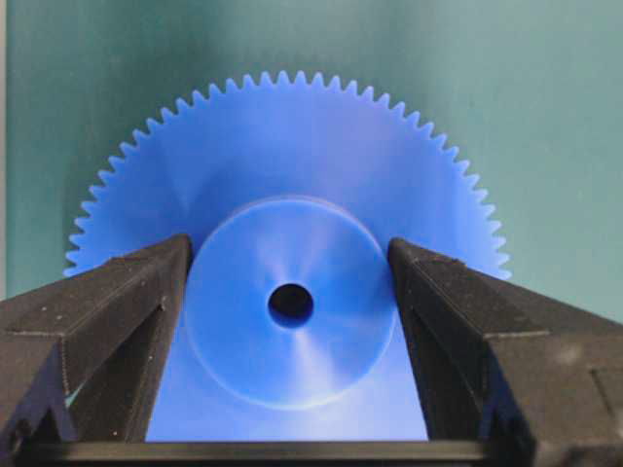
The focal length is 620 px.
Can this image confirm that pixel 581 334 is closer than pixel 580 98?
Yes

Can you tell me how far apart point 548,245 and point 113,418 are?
0.410ft

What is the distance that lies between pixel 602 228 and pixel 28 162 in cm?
15.9

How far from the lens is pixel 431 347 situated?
138 mm

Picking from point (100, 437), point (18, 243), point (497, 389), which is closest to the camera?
point (497, 389)

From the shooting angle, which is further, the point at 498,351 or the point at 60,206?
the point at 60,206

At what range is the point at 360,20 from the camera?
16.4cm

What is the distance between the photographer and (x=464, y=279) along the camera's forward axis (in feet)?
0.404

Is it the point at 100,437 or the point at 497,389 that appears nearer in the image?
the point at 497,389

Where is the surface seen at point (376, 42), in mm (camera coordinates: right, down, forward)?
(20, -50, 165)

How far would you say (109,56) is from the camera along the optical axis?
0.159 meters

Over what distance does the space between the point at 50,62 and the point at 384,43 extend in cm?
8.7

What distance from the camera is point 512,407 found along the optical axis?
0.290 feet

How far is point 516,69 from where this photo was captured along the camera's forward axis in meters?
0.169

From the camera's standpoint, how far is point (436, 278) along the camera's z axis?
0.127 metres

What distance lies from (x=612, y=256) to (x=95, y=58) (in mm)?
153

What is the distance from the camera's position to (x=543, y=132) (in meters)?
0.173

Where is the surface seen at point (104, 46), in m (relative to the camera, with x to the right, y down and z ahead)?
(-0.050, -0.047, 0.159)

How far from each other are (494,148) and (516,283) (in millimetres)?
39

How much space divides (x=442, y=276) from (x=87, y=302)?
2.74 inches

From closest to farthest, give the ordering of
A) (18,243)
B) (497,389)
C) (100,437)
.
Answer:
(497,389)
(100,437)
(18,243)

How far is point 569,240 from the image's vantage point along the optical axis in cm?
17.7

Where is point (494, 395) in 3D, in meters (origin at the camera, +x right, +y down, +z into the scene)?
(0.030, 0.025, 0.094)
